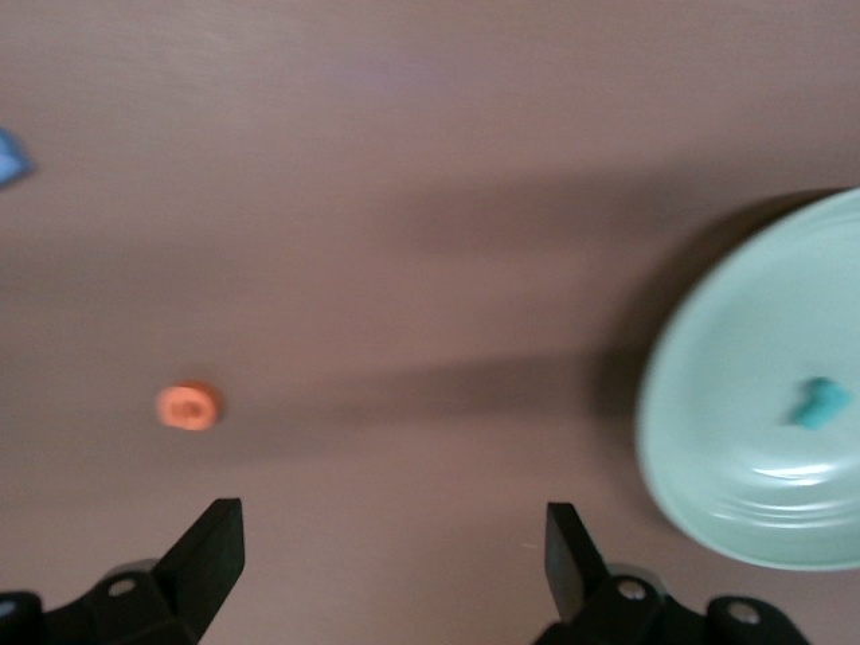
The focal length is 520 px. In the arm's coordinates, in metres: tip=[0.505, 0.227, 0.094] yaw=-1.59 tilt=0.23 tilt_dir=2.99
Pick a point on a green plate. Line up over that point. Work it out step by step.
Green plate: pixel (733, 445)
Where the gripper would land: (415, 375)
Offset right in the image ≈ 0.163 m
Offset up in the image ≈ -0.038 m
Image right, in the arm's axes = (cos(yaw), sin(yaw)) = (cos(-1.59), sin(-1.59)) = (-0.019, -1.000)
Image up, in the arm's axes = (-sin(yaw), cos(yaw)) = (1.000, -0.019)
Move = offset right * image right + offset up * image up = 0.163 * (-0.019, -1.000) + (-0.038) * (1.000, -0.019) = (-0.041, -0.162) m
Goal = tip + move = (0.505, 0.227) + (-0.041, -0.162) = (0.464, 0.065) m
Length of the move = sqrt((-0.041)^2 + (-0.162)^2) = 0.167 m
Lined up before moving (within 0.02 m)? 0.167 >= 0.02, so no
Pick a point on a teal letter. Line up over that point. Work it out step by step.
Teal letter: pixel (816, 403)
Where the gripper would land: (415, 375)
Offset right in the image ≈ 0.197 m
Offset up in the image ≈ -0.013 m
Image right, in the arm's axes = (cos(yaw), sin(yaw)) = (cos(-1.59), sin(-1.59)) = (-0.019, -1.000)
Image up, in the arm's axes = (-sin(yaw), cos(yaw)) = (1.000, -0.019)
Move = offset right * image right + offset up * image up = 0.197 * (-0.019, -1.000) + (-0.013) * (1.000, -0.019) = (-0.017, -0.197) m
Goal = tip + move = (0.505, 0.227) + (-0.017, -0.197) = (0.488, 0.030) m
Length of the move = sqrt((-0.017)^2 + (-0.197)^2) = 0.198 m
Lined up before moving (within 0.02 m)? 0.198 >= 0.02, so no
